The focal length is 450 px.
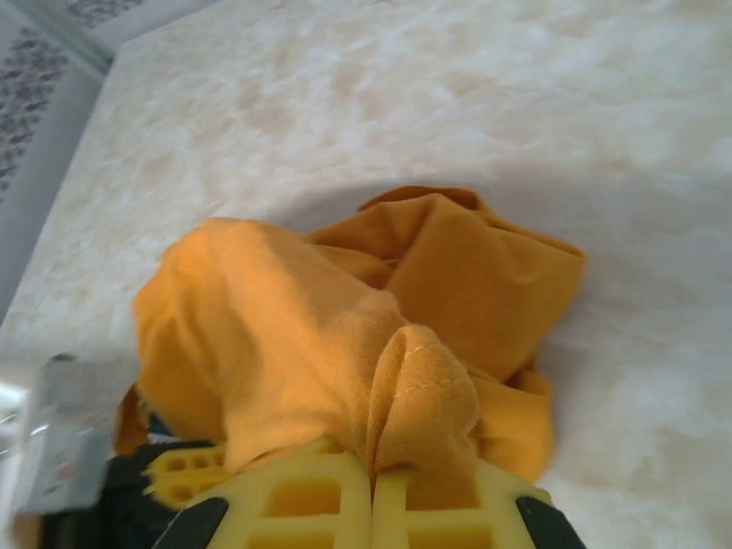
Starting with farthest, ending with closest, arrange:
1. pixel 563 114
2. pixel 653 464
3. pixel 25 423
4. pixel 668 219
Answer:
1. pixel 563 114
2. pixel 668 219
3. pixel 653 464
4. pixel 25 423

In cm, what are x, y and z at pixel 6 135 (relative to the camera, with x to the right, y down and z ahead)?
(-53.3, -21.3, 65.9)

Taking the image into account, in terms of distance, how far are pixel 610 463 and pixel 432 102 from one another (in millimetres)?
296

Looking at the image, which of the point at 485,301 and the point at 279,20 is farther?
the point at 279,20

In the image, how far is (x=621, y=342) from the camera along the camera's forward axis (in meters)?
0.253

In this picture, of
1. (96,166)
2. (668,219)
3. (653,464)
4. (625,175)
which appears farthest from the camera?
(96,166)

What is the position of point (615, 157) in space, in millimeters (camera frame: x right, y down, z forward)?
(163, -80, 292)

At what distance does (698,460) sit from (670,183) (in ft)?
0.517

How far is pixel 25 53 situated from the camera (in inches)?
26.91

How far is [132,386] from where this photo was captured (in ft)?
1.299

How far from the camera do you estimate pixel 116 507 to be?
0.625ft

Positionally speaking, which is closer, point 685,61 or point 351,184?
point 685,61

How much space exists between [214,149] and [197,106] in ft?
0.303

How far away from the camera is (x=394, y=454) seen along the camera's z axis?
0.070 m

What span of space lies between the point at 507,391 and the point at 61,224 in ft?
2.108

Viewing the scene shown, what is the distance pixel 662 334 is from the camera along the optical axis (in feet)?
0.804

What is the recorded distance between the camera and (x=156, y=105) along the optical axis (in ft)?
1.992

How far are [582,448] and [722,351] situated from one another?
87 millimetres

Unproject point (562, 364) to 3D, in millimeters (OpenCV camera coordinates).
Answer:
(115, 50, 263)

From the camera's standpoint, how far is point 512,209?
31.2 cm

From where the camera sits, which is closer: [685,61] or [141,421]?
[685,61]

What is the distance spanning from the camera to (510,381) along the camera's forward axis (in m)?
0.247

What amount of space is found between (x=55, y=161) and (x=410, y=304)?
72.3cm
